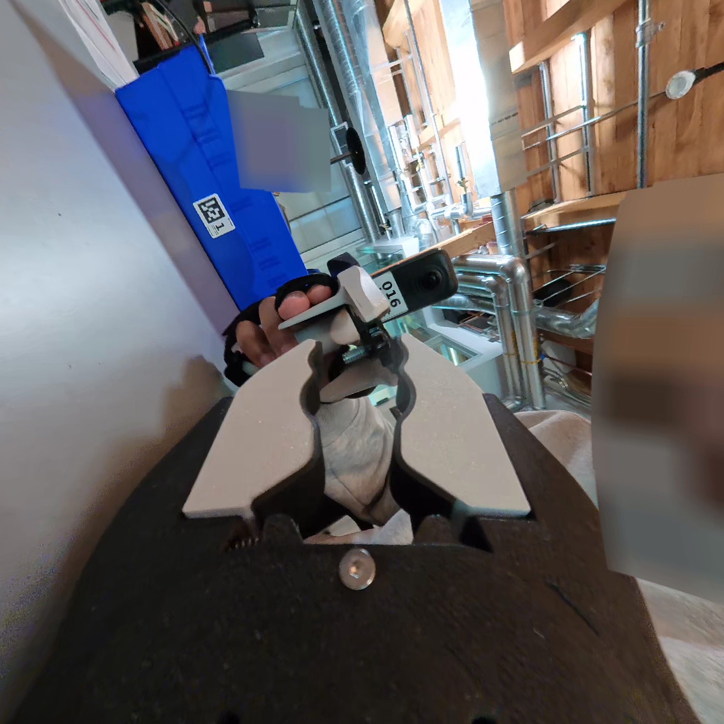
### Give the 3D distance separating the spot at pixel (501, 480) and the spot at pixel (510, 66).
(A) 324 centimeters (B) 2695 centimeters (C) 656 centimeters (D) 1330 centimeters
A

### Depth of the spot at pixel (599, 217) from the viewer?
(A) 233 centimeters (B) 112 centimeters
A

### Depth of the spot at pixel (570, 146) minus depth of the spot at pixel (237, 235)?
(A) 233 centimeters (B) 125 centimeters
A

### Camera-wise, the spot at pixel (513, 482) or the spot at pixel (510, 66), which is closer?
(A) the spot at pixel (510, 66) (B) the spot at pixel (513, 482)
B

### I'd like to know which is nearer the camera: the spot at pixel (422, 181) or the spot at pixel (501, 480).
(A) the spot at pixel (501, 480) (B) the spot at pixel (422, 181)
A

### Measure how far the spot at pixel (513, 482) and the spot at pixel (237, 235) are from each other.
(A) 204 centimeters (B) 118 centimeters (C) 68 centimeters (D) 39 centimeters
D

### How far apart, point to point, are the spot at pixel (570, 146) and the spot at pixel (422, 181)?
(A) 110 centimeters (B) 383 centimeters (C) 205 centimeters
C

